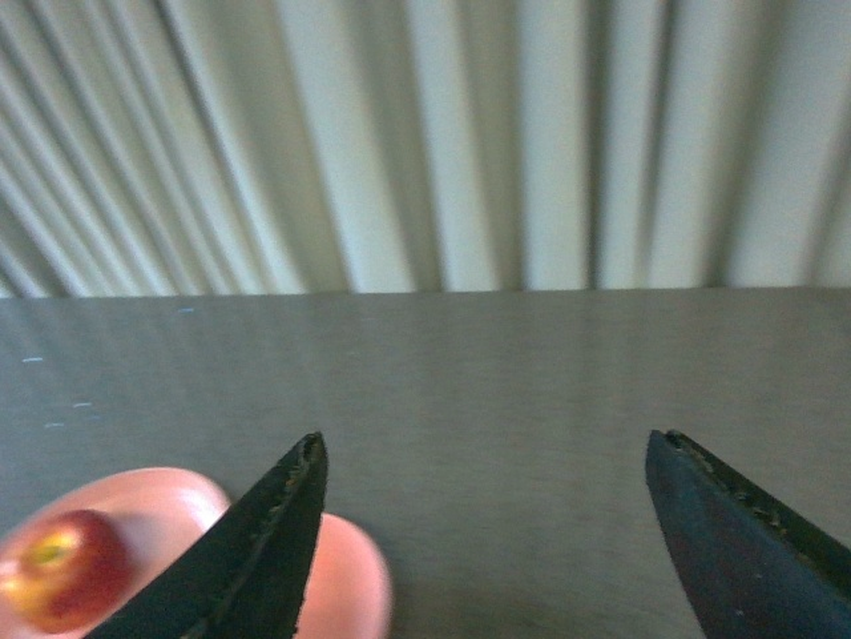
Query: So, is the apple at column 67, row 571 currently left of my fingers? Reply YES or NO.
Result: YES
Query: Is your hand currently to the left of the plate at column 164, row 509? Reply YES or NO.
Result: NO
Query: If the gripper travels 10 centimetres the way it's pointing, do its fingertips stop short of the point level with the plate at column 164, row 509? Reply YES or NO.
Result: YES
